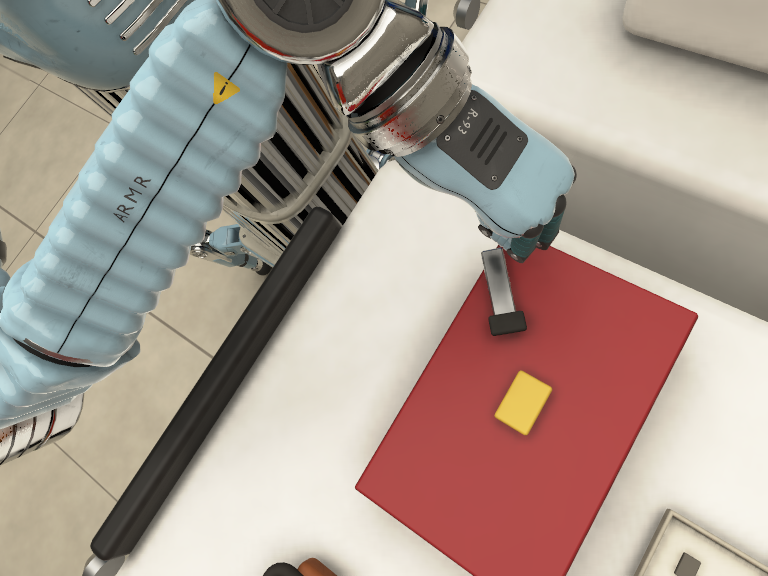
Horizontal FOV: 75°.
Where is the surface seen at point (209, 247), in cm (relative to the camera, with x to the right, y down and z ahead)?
(-43.7, -10.1, 126.0)

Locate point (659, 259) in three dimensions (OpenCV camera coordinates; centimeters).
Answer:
(31.3, -3.2, 57.2)

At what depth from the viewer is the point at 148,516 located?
0.443 meters

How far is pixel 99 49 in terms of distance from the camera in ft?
1.399

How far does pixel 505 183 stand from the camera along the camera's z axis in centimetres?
25.1

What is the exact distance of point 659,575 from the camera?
343 mm

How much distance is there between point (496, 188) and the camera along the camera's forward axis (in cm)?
24.9

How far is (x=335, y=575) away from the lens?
38.8 centimetres

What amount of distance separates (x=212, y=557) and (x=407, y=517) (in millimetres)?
197

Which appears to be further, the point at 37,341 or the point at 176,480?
the point at 176,480

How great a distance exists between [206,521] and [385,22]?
41.1cm

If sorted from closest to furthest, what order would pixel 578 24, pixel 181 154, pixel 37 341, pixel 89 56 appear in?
1. pixel 181 154
2. pixel 37 341
3. pixel 89 56
4. pixel 578 24

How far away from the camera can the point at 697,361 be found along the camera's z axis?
1.257 ft

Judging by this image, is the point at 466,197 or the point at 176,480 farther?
the point at 176,480

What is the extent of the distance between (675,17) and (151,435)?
1460 millimetres

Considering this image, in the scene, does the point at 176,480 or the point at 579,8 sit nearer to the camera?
the point at 176,480

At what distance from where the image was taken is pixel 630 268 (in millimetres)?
417

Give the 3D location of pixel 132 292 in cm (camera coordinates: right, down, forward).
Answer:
(-12.4, 0.2, 24.9)

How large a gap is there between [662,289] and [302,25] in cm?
34.9

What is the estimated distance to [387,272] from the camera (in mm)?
460

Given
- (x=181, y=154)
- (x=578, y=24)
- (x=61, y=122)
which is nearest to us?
(x=181, y=154)

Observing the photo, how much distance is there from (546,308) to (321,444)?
21.8 cm
